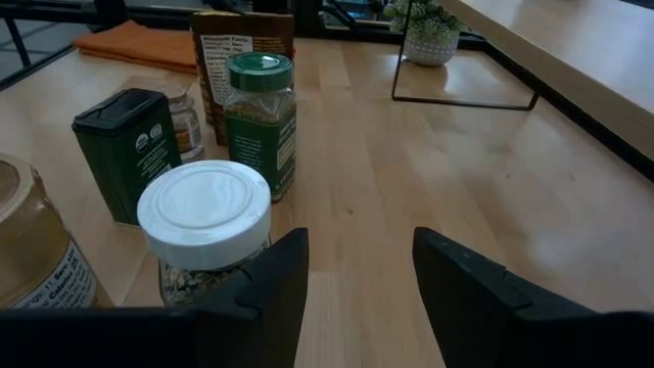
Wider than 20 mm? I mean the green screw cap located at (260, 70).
Yes
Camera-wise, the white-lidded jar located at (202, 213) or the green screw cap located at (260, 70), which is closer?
Looks like the white-lidded jar.
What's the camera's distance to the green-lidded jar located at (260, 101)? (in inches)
Approximately 8.9 in.
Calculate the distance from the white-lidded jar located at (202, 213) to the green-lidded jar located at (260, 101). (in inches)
Approximately 5.3 in.
